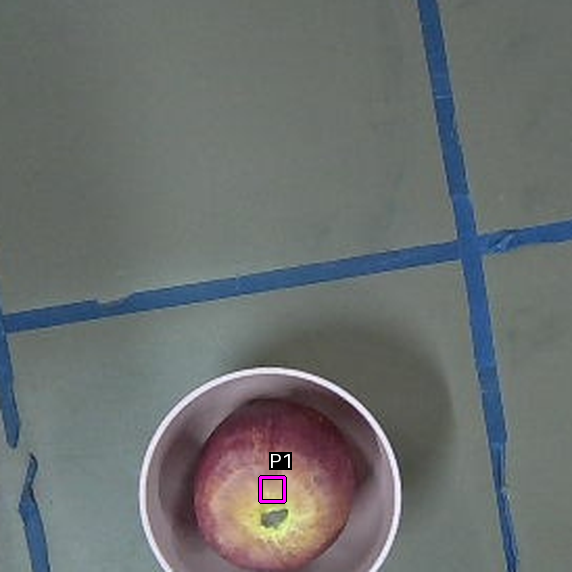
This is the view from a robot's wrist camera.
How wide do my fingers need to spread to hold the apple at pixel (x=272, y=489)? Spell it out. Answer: Seventy-three millimetres.
